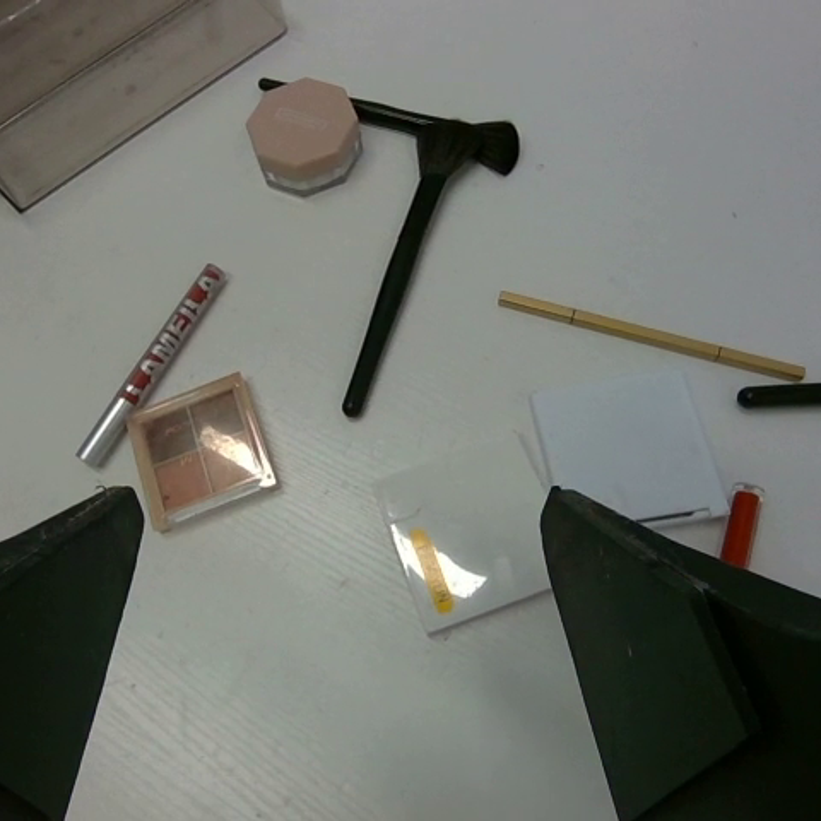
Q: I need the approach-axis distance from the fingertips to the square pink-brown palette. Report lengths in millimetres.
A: 133
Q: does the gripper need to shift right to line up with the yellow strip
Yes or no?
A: Yes
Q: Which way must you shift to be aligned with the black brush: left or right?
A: right
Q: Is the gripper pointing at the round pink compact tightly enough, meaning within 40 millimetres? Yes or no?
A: No
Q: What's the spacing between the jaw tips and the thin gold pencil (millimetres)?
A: 260
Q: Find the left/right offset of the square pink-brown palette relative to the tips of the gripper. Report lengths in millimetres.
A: left 71
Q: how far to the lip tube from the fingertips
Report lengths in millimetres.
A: 250
